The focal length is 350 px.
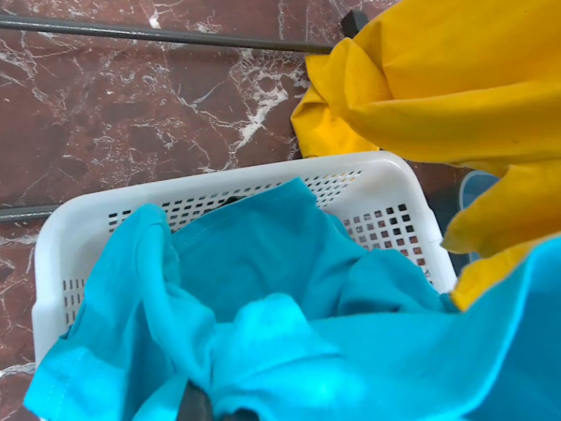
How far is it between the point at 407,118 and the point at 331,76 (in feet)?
0.467

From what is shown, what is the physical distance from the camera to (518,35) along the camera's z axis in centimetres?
29.8

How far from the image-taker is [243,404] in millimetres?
83

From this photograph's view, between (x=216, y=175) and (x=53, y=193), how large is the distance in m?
0.171

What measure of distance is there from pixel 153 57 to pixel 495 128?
0.338 m

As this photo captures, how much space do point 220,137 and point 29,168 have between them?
0.205 metres

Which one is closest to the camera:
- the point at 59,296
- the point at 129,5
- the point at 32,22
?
the point at 59,296

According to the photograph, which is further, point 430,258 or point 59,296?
point 430,258

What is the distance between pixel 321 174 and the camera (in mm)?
338

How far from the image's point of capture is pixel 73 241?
0.231 meters

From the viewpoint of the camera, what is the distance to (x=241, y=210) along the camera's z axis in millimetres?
292

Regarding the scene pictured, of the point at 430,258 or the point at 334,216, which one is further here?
the point at 334,216

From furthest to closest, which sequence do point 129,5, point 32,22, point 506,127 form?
point 129,5 > point 32,22 > point 506,127

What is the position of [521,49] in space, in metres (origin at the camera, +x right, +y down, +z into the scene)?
(0.182, -0.118, 0.297)

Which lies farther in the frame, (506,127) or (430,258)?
(430,258)

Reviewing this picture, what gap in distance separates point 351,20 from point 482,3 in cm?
21.3

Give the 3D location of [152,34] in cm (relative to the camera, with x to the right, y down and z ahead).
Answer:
(-14.8, -19.1, 36.7)

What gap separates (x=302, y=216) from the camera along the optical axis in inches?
12.41

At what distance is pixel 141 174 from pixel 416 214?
0.924 ft

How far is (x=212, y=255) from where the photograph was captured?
0.283 metres

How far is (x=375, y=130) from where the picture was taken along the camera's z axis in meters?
0.379

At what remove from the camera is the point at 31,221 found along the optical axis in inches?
11.51

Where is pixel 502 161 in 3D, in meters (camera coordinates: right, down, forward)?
(0.153, -0.035, 0.278)
